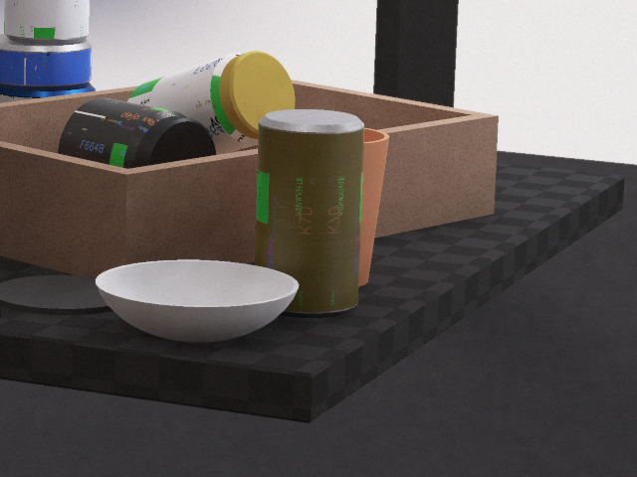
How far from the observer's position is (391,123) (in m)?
1.963

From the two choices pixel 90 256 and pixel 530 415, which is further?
pixel 530 415

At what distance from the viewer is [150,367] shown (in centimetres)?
149.7

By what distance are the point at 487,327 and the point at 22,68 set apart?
2.693 m

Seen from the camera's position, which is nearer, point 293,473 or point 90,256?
point 90,256

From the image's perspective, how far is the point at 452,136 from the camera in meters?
1.872

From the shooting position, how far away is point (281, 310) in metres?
1.522

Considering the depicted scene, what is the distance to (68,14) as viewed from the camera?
1981 mm

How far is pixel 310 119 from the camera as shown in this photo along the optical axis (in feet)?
5.184

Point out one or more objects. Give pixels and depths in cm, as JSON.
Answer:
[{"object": "bowl", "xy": [196, 291], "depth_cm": 159.1}, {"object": "coaster", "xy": [53, 295], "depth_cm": 160.7}]

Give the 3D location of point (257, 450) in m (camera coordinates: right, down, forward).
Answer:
(-0.091, 0.317, 3.812)

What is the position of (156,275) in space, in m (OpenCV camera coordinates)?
(-0.101, 0.023, 1.589)

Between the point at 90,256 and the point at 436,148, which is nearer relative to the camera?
the point at 90,256

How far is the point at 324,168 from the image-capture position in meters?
1.565

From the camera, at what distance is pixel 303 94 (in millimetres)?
2023

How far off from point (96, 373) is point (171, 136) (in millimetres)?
342

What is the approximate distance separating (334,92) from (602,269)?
3.143 meters

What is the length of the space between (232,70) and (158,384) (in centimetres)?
40.5
